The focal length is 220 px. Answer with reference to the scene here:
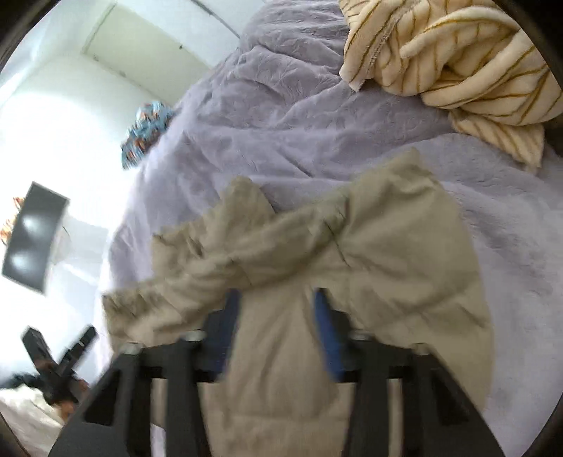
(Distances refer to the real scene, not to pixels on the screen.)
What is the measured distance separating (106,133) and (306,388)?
2259mm

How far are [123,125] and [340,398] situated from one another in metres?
2.392

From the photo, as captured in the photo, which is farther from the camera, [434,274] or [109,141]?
[109,141]

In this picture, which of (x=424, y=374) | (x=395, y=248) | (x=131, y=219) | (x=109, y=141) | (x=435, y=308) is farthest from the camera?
(x=109, y=141)

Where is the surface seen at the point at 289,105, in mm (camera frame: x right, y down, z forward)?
(24, -254, 359)

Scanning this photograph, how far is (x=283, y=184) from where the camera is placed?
0.843ft

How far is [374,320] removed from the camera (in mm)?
155

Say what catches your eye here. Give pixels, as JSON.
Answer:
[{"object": "cream striped fleece", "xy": [457, 53]}]

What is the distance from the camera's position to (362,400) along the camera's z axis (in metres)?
0.046

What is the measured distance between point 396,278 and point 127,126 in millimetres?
2361

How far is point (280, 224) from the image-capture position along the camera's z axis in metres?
0.210

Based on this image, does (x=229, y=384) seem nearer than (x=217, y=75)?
Yes

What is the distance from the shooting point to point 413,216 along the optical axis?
0.158 meters

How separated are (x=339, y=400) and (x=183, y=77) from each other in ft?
7.265

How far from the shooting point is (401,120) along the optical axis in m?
0.220

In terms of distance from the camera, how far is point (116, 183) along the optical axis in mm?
1414

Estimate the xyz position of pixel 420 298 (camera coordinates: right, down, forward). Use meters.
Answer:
(0.113, 0.047, 0.139)

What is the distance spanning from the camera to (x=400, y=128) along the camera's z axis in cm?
22.1
